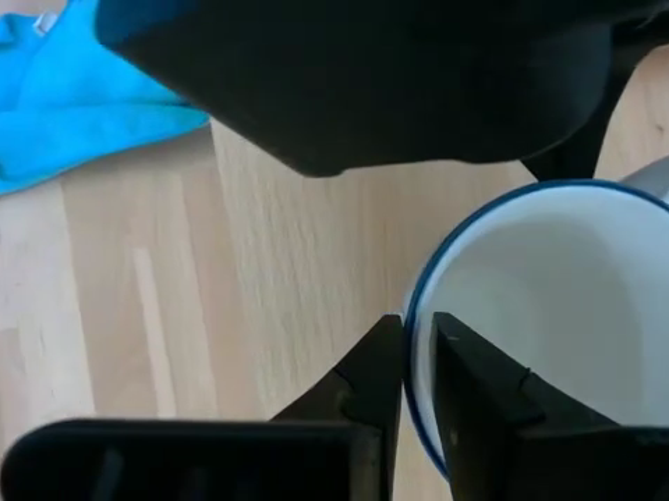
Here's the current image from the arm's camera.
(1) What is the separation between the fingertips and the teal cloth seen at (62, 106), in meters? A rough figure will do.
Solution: 0.34m
